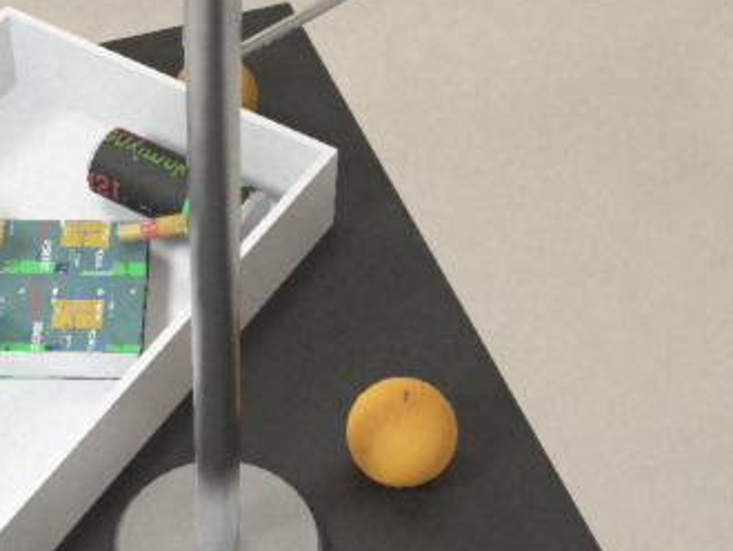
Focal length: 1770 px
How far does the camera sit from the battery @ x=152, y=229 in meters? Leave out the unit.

1.25

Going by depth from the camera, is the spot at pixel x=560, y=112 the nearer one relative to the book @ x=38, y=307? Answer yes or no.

No

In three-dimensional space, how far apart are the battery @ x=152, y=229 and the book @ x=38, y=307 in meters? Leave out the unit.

0.10

